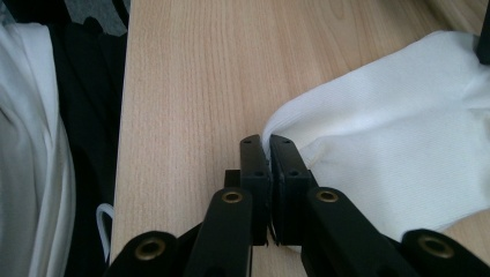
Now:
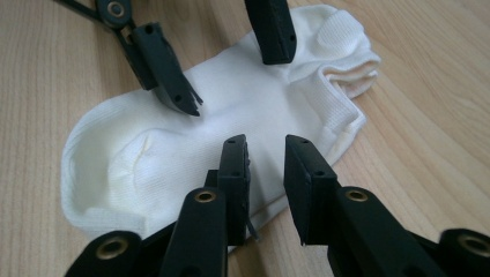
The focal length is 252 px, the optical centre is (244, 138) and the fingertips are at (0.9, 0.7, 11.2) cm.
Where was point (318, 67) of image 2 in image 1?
out of view
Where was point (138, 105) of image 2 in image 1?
[320, 110]
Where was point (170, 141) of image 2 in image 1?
[344, 150]
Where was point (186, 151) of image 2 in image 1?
[358, 162]
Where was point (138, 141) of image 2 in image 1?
[315, 145]
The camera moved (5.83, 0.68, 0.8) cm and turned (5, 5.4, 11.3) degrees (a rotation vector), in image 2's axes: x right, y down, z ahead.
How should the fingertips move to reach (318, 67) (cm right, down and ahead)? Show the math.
Match in image 1: out of view, so can't triangulate
Estimated depth ≈ 12.0 cm
Right of the camera = (x − centre x) × depth ÷ focal length = (318 − 244) × 12.0 ÷ 252 = 3.5 cm
Down from the camera = (y − centre y) × depth ÷ focal length = (67 − 138) × 12.0 ÷ 252 = -3.4 cm
From the fingertips = (right, down, depth) − fingertips = (3.5, -3.4, 12.0) − (0.9, 0.7, 11.2) = (2.6, -4.1, 0.8) cm
Would closing now pinch that exact spot? no
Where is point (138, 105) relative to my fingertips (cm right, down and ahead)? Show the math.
Match in image 1: (320, 110)
Lens distortion: small
Without the rotation = (320, 110) rotated by (-5, -5.4, -11.3) degrees = (290, 121)
Disparity in x = 290 − 138 = 152 px
Pixels from centre = 290 − 244 = 46 px
Depth = (focal length × move right − pixels from centre × move ahead) ÷ disparity = (252 × 5.83 − 46 × 0.8) ÷ 152 = (1469.16 − 36.8) ÷ 152 = 1432.36 ÷ 152 = 9.4 cm
Right of the camera = (x − centre x) × depth ÷ focal length = (138 − 244) × 9.4 ÷ 252 = -4.0 cm
Down from the camera = (y − centre y) × depth ÷ focal length = (105 − 138) × 9.4 ÷ 252 = -1.2 cm
From the fingertips = (right, down, depth) − fingertips = (-4.0, -1.2, 9.4) − (0.9, 0.7, 11.2) = (-4.9, -1.9, -1.8) cm
Would closing now pinch that exact spot? no
